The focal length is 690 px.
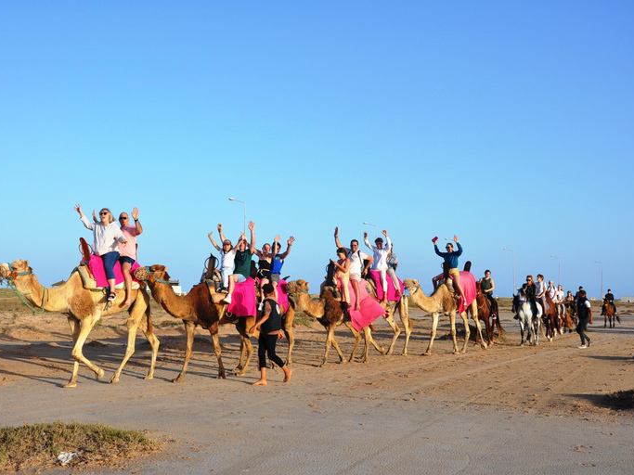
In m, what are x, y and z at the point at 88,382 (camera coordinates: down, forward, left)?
(2.87, 13.50, 4.50)

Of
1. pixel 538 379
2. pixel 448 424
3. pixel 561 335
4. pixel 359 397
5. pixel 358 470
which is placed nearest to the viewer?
pixel 358 470

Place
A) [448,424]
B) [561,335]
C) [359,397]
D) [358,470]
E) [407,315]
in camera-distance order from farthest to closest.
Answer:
[561,335] > [407,315] > [359,397] > [448,424] > [358,470]

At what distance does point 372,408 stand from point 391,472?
380cm

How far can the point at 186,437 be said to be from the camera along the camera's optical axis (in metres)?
8.38

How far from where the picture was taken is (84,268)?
43.1 ft

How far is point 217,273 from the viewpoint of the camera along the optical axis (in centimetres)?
1503

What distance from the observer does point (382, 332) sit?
32369 mm

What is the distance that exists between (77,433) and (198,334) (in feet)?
69.8

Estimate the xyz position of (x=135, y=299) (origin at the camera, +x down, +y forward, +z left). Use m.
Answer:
(1.25, 13.91, 3.67)

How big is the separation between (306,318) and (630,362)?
83.3 feet

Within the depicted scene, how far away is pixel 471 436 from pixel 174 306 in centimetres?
739

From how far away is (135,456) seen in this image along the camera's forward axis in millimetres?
7331

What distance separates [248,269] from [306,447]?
827cm

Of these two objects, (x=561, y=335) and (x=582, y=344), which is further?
(x=561, y=335)

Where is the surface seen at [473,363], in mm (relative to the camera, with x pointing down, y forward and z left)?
(3288, 18056, -4097)

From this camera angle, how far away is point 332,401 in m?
11.4

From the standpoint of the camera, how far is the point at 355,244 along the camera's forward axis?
18.1 m

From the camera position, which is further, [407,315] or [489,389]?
[407,315]

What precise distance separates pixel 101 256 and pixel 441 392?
6907 mm

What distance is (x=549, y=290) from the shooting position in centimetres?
2933

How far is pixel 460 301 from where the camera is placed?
70.5ft
